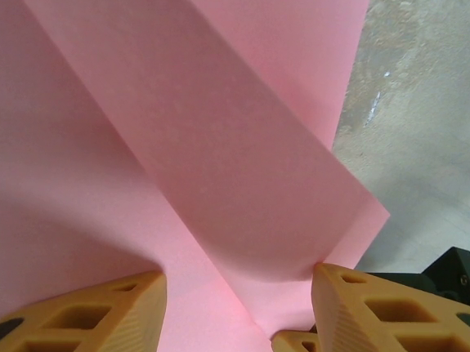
**How far is the pink sheet near (249, 181) from the fingertips, broken down into sideways, up-down and forward-back?
Options: right by 0.1 inches, up by 1.3 inches, forward by 0.0 inches | right by 0.1 inches, down by 1.3 inches, forward by 0.0 inches**
right by 0.1 inches, up by 1.3 inches, forward by 0.0 inches

